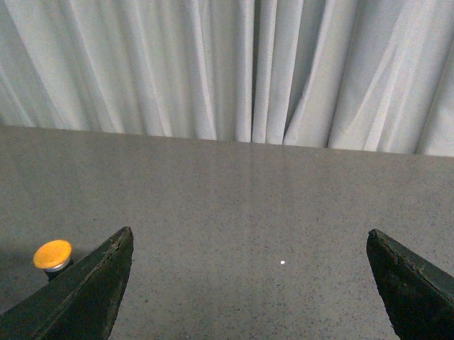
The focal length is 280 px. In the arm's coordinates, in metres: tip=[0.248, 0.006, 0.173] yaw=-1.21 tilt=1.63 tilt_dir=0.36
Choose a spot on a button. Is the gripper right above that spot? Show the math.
Button: at (53, 256)
Where the gripper would land: below the picture
Offset right in the picture ≈ -0.203 m
Offset up in the picture ≈ 0.153 m
Picture right, in the arm's axes = (cos(yaw), sin(yaw)) = (cos(-1.21), sin(-1.21)) = (0.353, -0.936)
Picture up, in the arm's axes = (-sin(yaw), cos(yaw)) = (0.936, 0.353)
Move = offset right * picture right + offset up * picture up = -0.203 * (0.353, -0.936) + 0.153 * (0.936, 0.353) = (0.072, 0.244) m
Goal = tip + move = (0.248, 0.006) + (0.072, 0.244) = (0.320, 0.250) m
Distance to move = sqrt(0.072^2 + 0.244^2) = 0.254 m
Lined up (within 0.02 m)? 0.254 >= 0.02, so no
